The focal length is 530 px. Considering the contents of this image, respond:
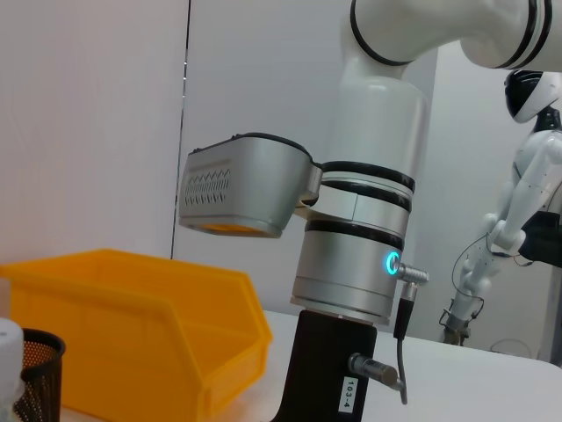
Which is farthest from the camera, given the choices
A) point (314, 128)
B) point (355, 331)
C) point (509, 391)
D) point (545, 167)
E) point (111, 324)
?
point (545, 167)

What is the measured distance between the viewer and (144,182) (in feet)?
2.686

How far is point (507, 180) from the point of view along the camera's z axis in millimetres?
2098

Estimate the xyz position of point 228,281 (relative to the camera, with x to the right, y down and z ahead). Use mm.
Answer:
(-47, 69, 541)

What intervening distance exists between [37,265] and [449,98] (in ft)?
6.748

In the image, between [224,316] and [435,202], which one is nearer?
[224,316]

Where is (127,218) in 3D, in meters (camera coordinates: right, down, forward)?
(-0.215, 0.007, 0.782)

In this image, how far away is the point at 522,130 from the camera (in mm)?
2164

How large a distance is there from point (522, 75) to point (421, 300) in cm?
98.4

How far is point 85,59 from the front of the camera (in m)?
0.657

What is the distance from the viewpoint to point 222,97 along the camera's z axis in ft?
2.935

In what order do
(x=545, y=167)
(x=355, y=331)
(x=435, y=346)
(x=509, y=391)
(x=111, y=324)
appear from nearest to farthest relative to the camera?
1. (x=355, y=331)
2. (x=111, y=324)
3. (x=509, y=391)
4. (x=435, y=346)
5. (x=545, y=167)

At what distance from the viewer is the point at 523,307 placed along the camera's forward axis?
2126mm

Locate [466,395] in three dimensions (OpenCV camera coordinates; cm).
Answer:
(21.2, 20.1, 59.8)

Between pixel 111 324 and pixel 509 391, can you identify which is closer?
pixel 111 324

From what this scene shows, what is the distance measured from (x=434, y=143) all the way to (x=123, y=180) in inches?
70.39

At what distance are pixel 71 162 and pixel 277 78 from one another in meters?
0.367

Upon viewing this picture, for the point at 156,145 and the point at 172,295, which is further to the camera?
the point at 156,145

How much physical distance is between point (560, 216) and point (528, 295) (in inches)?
14.83

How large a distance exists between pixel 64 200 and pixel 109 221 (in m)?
0.100

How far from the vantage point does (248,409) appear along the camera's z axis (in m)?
0.514

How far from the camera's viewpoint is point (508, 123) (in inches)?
85.62

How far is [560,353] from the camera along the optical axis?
183.0 cm
